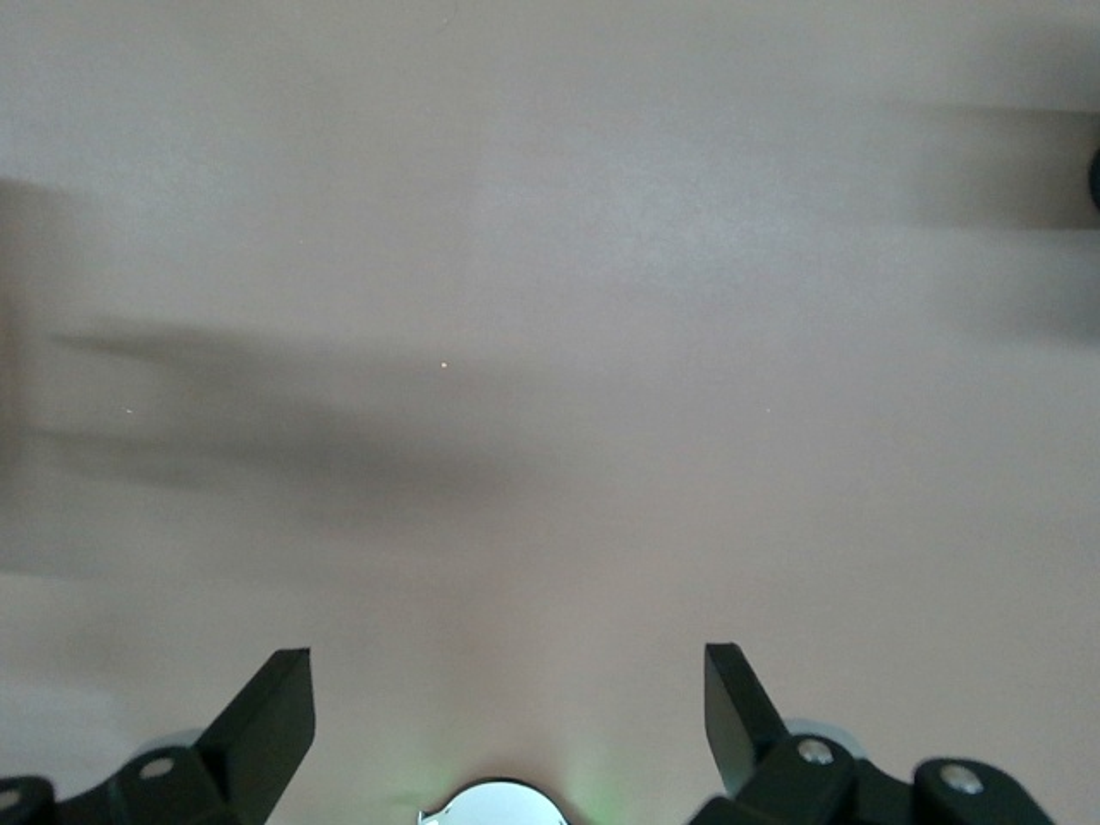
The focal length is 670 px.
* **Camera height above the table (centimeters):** 63
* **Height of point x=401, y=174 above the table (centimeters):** 0
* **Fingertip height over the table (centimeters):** 48
